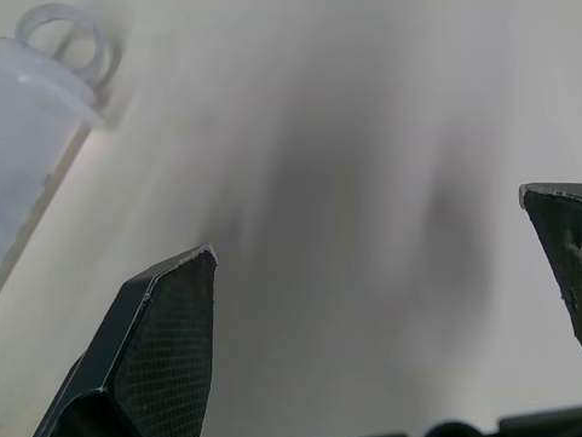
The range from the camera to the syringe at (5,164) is 0.16 meters.
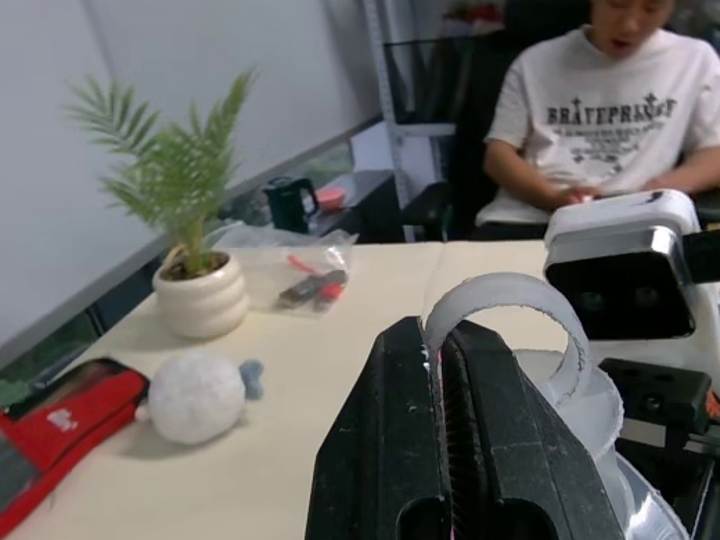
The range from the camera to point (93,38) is 0.90 meters.
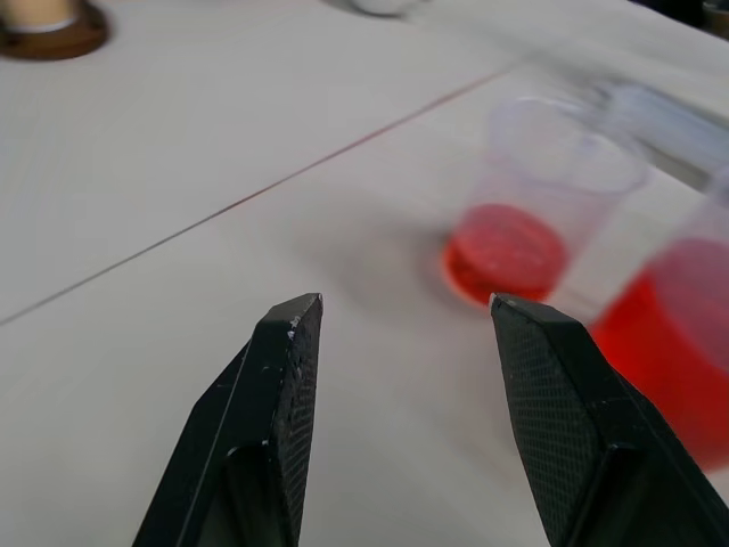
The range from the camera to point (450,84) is 0.40 meters.
